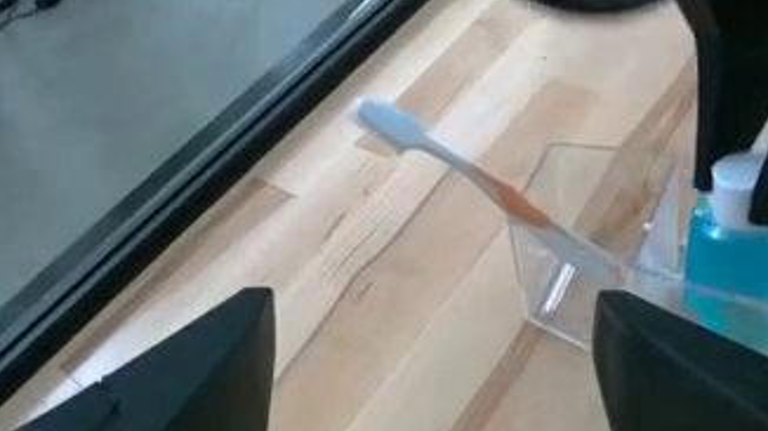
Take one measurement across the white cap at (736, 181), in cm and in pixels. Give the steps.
Real size ≈ 2.8 cm
Edges: (733, 229), (739, 154)
Size in pixels = √((739 − 733)² + (229 − 154)²) = 75 px
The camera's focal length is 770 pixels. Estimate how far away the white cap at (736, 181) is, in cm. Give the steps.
Distance = focal length × real size ÷ size in pixels = 770 × 2.8 ÷ 75 = 28.7 cm
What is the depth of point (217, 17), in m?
2.48
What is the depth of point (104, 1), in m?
2.75
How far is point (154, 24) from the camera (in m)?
2.54
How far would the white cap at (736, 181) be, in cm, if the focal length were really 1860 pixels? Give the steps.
Distance = focal length × real size ÷ size in pixels = 1860 × 2.8 ÷ 75 = 69.4 cm
